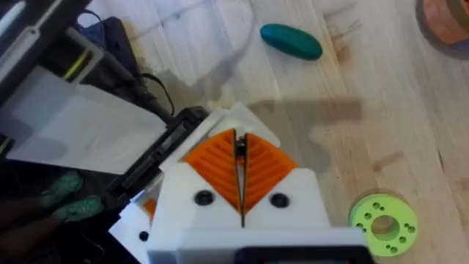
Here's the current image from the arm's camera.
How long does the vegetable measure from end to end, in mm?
About 91 millimetres.

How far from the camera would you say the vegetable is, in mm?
About 364 millimetres.

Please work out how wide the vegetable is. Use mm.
About 35 millimetres.

